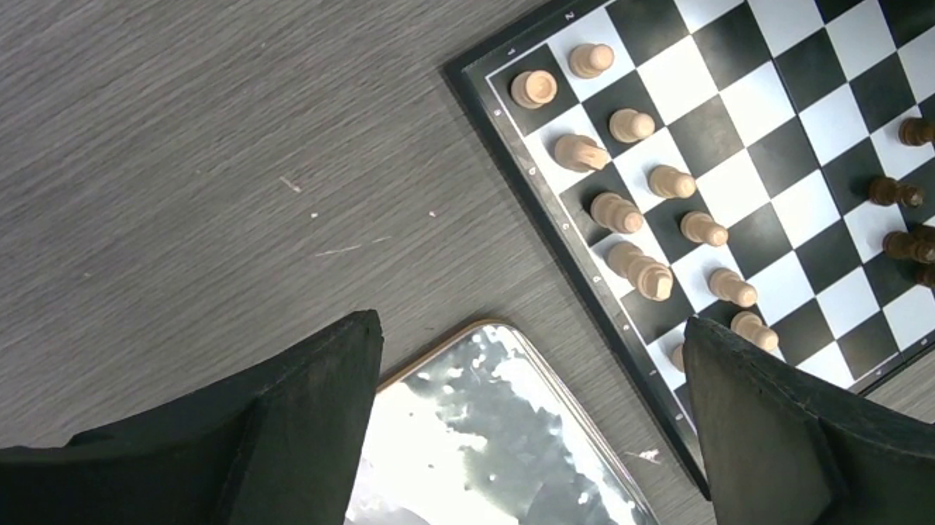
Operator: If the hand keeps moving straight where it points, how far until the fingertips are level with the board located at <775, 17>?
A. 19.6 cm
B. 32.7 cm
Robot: A
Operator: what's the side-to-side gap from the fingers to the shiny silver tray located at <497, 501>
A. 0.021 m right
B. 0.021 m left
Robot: B
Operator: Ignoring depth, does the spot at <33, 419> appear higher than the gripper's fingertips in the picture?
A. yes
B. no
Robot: B
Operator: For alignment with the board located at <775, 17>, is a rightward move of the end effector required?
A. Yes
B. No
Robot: A
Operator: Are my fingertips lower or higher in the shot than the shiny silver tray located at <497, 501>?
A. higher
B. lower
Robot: A
